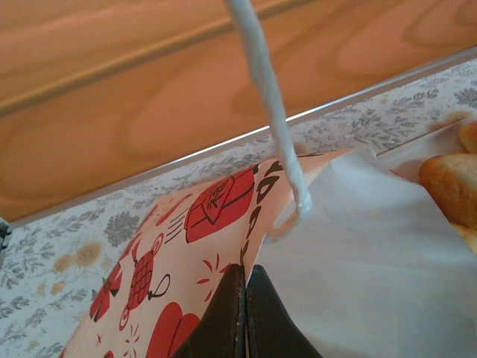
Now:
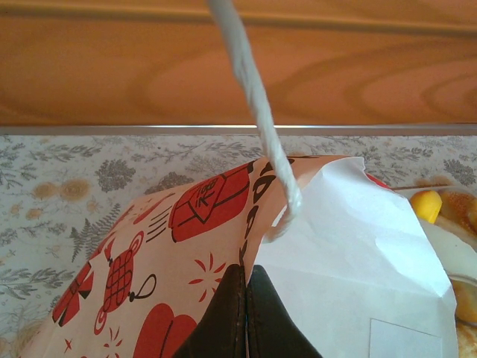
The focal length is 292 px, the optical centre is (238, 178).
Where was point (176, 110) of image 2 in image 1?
[163, 148]
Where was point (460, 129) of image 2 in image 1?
[464, 55]
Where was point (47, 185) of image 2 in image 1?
[64, 257]
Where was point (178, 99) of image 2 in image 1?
[160, 137]
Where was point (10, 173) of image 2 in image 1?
[32, 257]
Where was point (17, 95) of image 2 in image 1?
[23, 186]
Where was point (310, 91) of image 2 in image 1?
[282, 81]
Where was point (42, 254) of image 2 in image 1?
[69, 324]
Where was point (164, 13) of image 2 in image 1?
[111, 65]
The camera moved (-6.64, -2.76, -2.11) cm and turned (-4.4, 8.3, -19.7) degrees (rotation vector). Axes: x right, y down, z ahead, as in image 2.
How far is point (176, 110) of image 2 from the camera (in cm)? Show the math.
Match in image 1: (163, 148)
Lens distortion: small
Without the rotation = (163, 148) rotated by (4.4, -8.3, 19.7) degrees = (135, 91)
Parallax in x = 135 - 176 = -41 px
Pixels from centre = 135 - 238 = -103 px
Depth = (focal length * move right - pixels from centre * move ahead) / parallax = (292 * (-6.64) - (-103) * (-2.11)) / (-41) = (-1938.88 - 217.33) / (-41) = -2156.21 / (-41) = 52.6 cm
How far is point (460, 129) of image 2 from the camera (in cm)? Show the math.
Match in image 1: (464, 55)
Lens distortion: small
Without the rotation = (464, 55) rotated by (4.4, -8.3, 19.7) degrees = (436, 114)
Parallax in x = 436 - 460 = -24 px
Pixels from centre = 436 - 238 = 198 px
Depth = (focal length * move right - pixels from centre * move ahead) / parallax = (292 * (-6.64) - 198 * (-2.11)) / (-24) = (-1938.88 - (-417.78)) / (-24) = -1521.1 / (-24) = 63.4 cm
